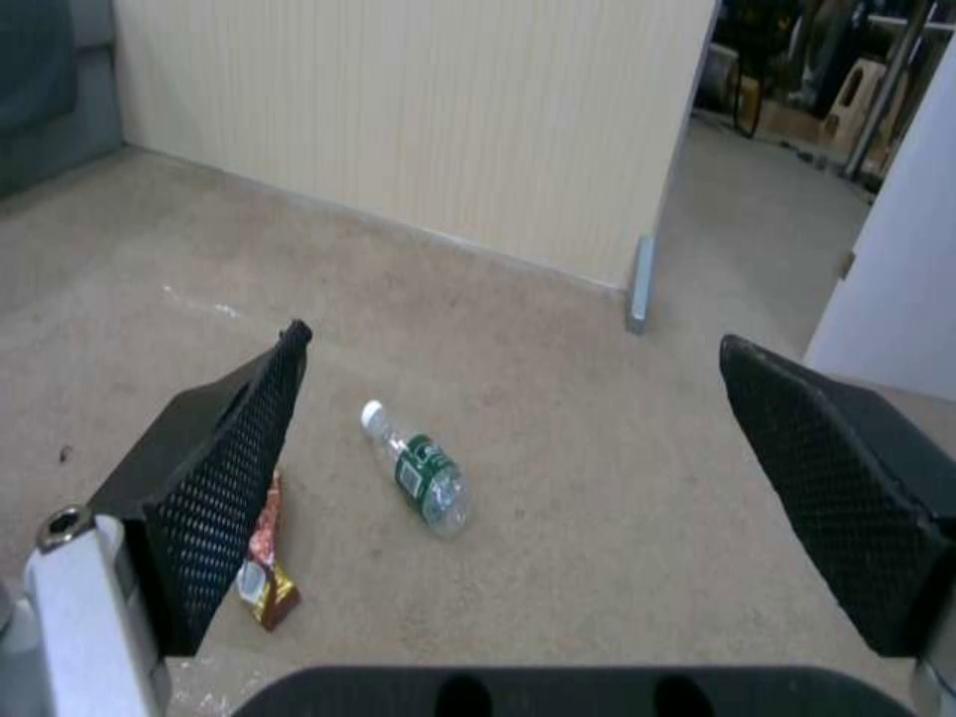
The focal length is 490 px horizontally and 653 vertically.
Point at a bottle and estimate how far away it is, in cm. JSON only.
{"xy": [423, 477], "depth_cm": 55.3}
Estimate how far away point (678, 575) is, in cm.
59.5
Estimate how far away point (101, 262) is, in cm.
82.3
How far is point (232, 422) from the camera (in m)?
0.089
